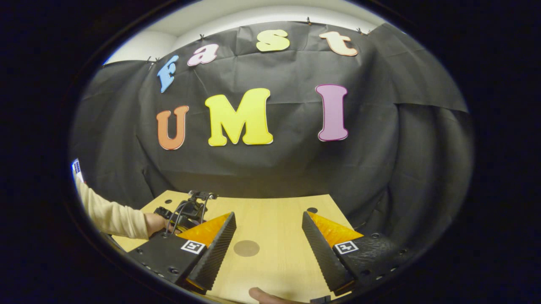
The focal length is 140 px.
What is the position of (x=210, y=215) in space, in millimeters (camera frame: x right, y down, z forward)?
(-295, 327, 554)

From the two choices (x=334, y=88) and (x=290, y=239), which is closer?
(x=290, y=239)

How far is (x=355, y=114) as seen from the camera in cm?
56.7

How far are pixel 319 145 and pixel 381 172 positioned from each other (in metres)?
0.44

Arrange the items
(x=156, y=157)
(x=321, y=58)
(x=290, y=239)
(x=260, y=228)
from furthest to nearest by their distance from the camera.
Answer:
(x=156, y=157), (x=321, y=58), (x=260, y=228), (x=290, y=239)

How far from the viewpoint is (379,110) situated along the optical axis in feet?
1.76

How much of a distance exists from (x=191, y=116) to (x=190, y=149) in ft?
0.74

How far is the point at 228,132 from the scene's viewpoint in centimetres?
67.3

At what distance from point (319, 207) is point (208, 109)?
0.83 meters

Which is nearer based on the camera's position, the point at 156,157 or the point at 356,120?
the point at 356,120

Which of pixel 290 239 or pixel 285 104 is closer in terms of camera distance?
pixel 290 239

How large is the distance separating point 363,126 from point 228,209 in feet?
2.76

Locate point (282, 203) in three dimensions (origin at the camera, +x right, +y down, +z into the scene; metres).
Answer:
(0.056, 0.277, 0.657)

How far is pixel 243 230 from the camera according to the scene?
46.4cm

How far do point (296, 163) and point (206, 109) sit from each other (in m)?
0.60

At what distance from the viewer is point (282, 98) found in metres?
0.61

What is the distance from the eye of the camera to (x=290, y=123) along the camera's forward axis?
62.3 cm

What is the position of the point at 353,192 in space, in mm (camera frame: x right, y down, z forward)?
(478, 241, 657)

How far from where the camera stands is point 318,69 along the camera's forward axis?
565 millimetres

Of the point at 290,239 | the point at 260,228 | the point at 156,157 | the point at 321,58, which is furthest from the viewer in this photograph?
the point at 156,157

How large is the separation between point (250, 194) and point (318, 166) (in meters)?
0.40

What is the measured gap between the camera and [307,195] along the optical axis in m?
0.71

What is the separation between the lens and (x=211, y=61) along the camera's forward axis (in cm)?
61.4
